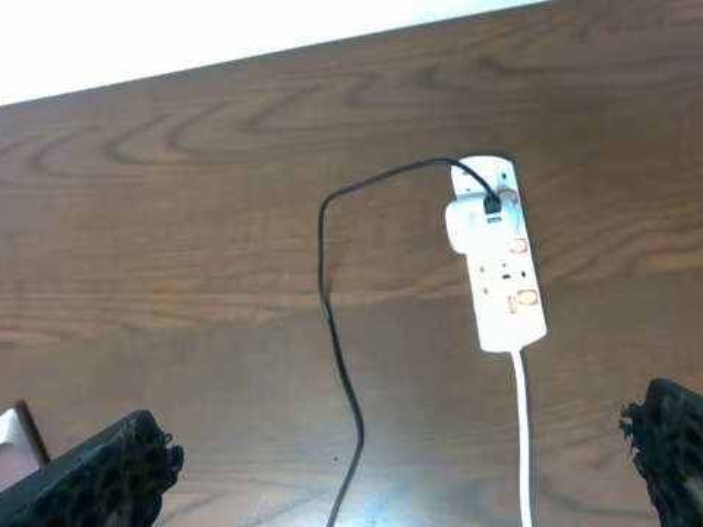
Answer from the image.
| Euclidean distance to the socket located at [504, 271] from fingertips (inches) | 16 |
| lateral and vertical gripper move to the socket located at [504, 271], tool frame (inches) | 5 to the right / 5 down |
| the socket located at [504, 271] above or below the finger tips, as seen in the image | above |
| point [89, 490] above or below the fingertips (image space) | below |
